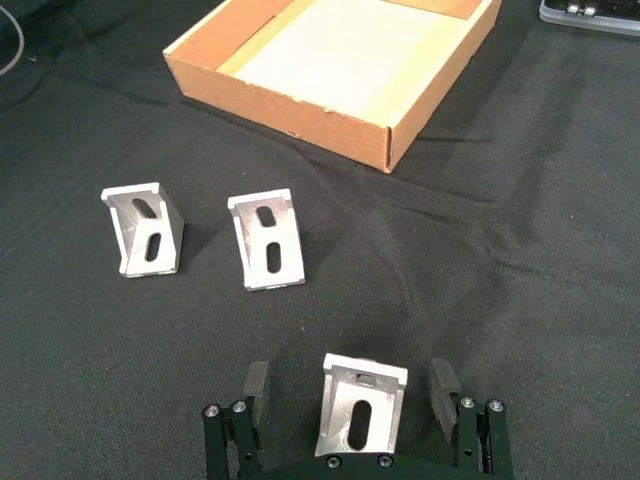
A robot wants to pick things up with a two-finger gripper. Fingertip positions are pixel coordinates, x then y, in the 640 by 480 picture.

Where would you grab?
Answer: [[224, 250], [318, 236]]

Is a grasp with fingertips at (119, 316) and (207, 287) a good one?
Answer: No

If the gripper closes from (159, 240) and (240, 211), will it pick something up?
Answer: No

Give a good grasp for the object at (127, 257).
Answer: [[111, 238], [191, 213]]

